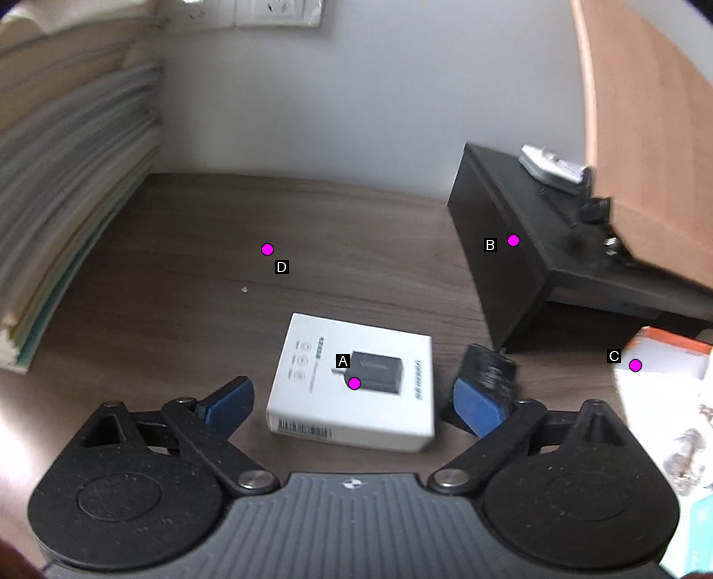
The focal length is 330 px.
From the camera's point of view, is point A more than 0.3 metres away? no
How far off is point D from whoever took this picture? 0.25 metres
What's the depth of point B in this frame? 0.19 metres
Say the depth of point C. 0.20 metres
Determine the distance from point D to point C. 0.32 metres
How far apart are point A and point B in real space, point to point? 0.14 metres
